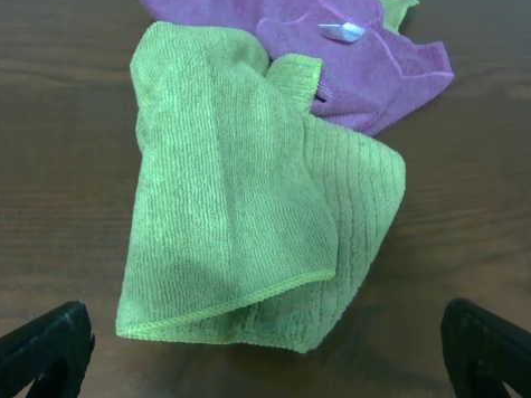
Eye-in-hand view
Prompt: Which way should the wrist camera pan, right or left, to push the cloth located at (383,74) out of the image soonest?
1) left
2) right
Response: 1)

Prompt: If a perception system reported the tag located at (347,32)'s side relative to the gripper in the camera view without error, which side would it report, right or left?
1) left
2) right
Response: 2)

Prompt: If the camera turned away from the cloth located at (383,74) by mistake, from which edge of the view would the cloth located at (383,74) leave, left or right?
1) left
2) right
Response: 2)

